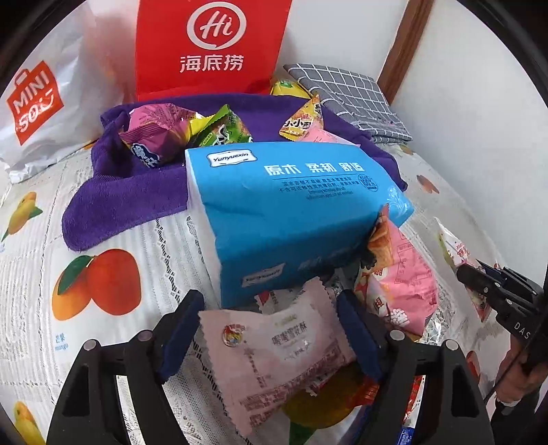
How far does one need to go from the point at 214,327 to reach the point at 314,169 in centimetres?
10.5

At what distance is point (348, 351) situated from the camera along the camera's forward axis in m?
0.099

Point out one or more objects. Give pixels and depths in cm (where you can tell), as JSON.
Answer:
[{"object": "blue tissue pack", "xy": [291, 208], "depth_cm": 9.9}, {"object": "purple towel", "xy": [126, 195], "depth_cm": 12.1}, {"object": "pale pink snack packet", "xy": [274, 352]}]

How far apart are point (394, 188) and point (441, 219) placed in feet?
0.679

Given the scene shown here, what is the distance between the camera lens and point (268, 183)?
4.13 inches

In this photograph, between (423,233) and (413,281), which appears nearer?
(413,281)

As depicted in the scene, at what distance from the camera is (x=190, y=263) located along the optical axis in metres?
0.135

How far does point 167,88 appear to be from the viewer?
8.79 inches

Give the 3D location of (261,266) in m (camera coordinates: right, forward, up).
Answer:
(-0.003, 0.095, -0.013)

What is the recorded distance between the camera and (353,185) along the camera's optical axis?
0.123m

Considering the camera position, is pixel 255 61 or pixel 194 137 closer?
pixel 194 137

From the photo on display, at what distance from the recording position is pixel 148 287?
4.60 inches

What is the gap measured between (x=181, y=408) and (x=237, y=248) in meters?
0.095

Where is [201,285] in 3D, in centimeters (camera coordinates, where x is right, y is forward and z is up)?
(-4.3, 12.7, -3.1)

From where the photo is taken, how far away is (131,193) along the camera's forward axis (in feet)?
0.401

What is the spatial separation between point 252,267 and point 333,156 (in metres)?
0.103

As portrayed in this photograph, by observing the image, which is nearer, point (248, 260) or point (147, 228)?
point (248, 260)

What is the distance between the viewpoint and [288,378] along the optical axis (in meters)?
0.088
